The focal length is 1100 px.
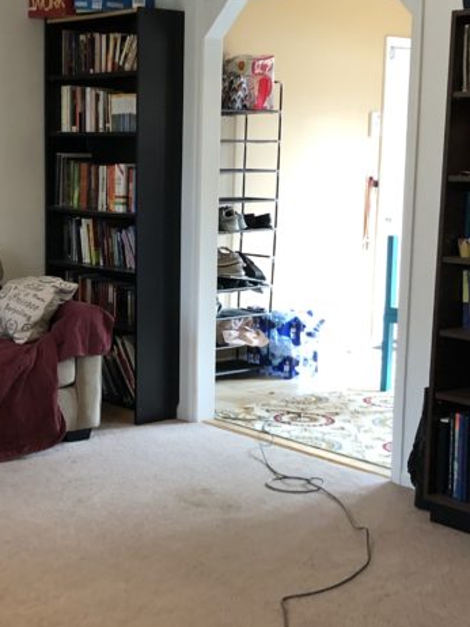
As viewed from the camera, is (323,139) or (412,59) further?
(323,139)

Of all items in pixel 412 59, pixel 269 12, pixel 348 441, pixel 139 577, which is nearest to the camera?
pixel 139 577

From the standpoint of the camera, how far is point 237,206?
666 centimetres

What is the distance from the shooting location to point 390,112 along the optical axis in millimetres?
7345

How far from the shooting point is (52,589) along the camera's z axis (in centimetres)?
335

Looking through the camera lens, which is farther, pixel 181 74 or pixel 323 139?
pixel 323 139

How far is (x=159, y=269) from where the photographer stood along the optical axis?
5368 millimetres

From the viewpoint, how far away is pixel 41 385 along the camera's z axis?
15.5 ft

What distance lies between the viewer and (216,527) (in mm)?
3972

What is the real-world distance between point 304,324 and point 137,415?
1.78 metres

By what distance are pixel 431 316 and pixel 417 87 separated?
89 cm

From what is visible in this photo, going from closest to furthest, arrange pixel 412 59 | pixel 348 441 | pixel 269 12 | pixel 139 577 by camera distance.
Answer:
1. pixel 139 577
2. pixel 412 59
3. pixel 348 441
4. pixel 269 12

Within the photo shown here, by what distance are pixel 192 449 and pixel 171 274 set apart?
94 cm

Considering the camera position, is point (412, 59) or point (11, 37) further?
point (11, 37)

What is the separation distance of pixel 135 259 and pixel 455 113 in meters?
1.90

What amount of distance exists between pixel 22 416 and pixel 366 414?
1916 millimetres

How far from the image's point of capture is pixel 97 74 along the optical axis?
540 centimetres

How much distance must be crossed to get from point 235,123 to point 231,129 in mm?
49

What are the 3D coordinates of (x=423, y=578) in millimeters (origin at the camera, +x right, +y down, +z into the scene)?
(597, 846, 3580)

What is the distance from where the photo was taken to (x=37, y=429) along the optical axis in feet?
15.5

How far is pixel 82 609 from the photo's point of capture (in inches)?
127

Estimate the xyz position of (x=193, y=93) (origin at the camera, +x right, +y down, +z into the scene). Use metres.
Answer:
(-0.20, -1.06, 5.30)

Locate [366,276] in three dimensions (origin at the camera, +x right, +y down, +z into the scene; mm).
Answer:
(880, -248, 7565)
